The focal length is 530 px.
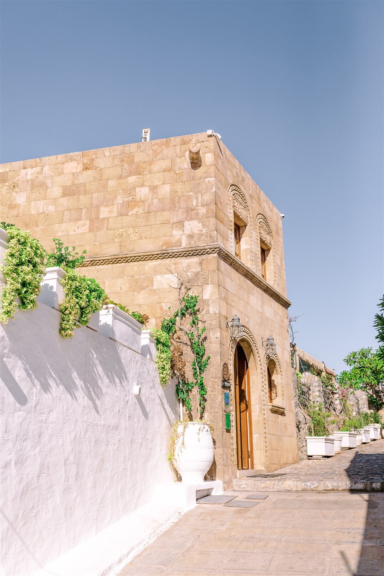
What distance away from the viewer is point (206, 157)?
1038 centimetres

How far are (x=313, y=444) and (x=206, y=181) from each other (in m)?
7.38

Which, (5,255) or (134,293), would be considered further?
(134,293)

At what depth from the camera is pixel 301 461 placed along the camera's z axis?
12.9m

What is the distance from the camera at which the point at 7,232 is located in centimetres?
487

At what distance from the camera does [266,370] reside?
11.5 meters

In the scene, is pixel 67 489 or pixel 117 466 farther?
pixel 117 466

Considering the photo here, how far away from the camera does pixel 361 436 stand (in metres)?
17.2

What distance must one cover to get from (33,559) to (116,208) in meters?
7.16

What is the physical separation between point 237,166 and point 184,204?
205 centimetres

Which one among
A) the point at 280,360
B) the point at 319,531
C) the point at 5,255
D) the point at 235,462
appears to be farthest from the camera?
the point at 280,360

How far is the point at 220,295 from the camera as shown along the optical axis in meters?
9.59

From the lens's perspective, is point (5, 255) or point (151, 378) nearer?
point (5, 255)

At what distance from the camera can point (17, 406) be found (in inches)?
185

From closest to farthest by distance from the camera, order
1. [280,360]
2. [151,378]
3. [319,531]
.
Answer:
[319,531] → [151,378] → [280,360]

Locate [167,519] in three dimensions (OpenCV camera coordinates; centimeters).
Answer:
(-31, 293, 677)

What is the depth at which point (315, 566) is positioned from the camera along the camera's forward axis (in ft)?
16.3

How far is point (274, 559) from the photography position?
206 inches

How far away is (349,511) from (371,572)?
2.08 meters

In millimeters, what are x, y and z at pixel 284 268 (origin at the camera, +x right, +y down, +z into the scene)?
(2387, -502, 13867)

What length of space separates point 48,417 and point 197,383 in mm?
4280

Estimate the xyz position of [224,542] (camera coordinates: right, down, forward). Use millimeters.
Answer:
(358, 2772, 5828)

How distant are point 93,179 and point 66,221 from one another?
1.03 meters
